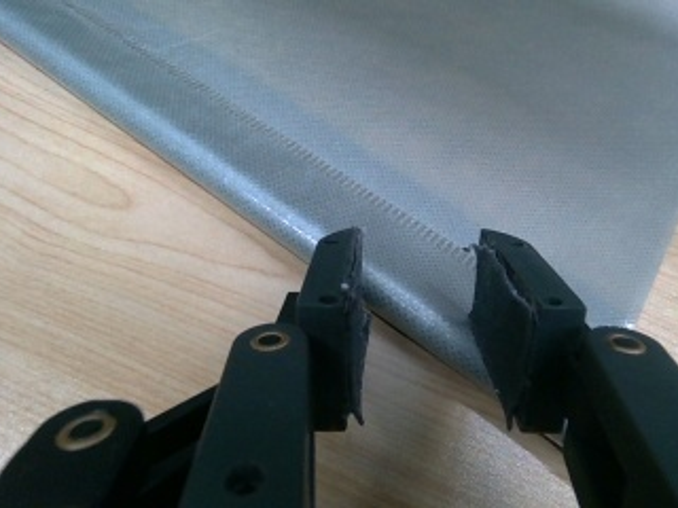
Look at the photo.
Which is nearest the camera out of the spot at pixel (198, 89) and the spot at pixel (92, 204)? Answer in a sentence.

Comparing the spot at pixel (198, 89) and the spot at pixel (92, 204), the smaller distance from the camera belongs to the spot at pixel (92, 204).

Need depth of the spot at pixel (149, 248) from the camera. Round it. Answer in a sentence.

The camera depth at the spot at pixel (149, 248) is 5 inches.

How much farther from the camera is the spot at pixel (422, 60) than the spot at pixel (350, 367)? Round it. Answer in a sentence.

The camera's distance to the spot at pixel (422, 60) is greater than its distance to the spot at pixel (350, 367) by 4 inches.

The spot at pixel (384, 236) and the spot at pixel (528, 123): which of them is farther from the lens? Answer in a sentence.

Checking the spot at pixel (384, 236) against the spot at pixel (528, 123), the farther from the camera turns out to be the spot at pixel (528, 123).

